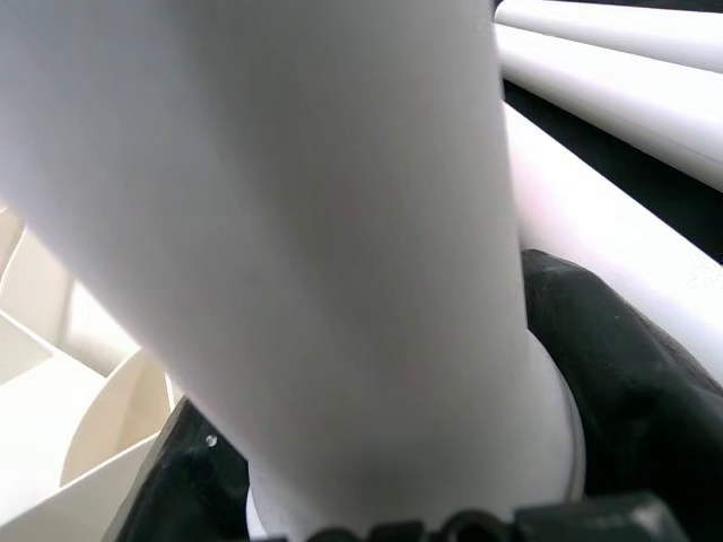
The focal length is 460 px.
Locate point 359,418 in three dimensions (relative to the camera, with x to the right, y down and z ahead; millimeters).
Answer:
(0, 22, 66)

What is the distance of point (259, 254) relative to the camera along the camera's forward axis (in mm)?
57

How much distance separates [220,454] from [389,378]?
0.03 meters

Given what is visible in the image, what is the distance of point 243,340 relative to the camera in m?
0.06

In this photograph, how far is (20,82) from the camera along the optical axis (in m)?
0.05

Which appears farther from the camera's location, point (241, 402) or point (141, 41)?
point (241, 402)

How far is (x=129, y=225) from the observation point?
0.186ft

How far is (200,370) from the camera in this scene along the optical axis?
6.7 centimetres

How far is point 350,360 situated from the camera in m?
0.06

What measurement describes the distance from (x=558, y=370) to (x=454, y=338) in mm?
16

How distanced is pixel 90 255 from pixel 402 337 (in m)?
0.04

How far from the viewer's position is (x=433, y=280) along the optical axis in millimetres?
59

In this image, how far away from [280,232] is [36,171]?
3.0cm

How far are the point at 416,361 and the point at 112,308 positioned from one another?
44 mm

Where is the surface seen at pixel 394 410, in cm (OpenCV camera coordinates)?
(0.5, 2.1, 6.5)

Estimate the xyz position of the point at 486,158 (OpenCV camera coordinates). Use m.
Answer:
(0.017, -0.014, 0.061)

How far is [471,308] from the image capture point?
63 mm

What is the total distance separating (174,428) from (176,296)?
26 mm

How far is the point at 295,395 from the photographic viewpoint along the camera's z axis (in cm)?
6.5
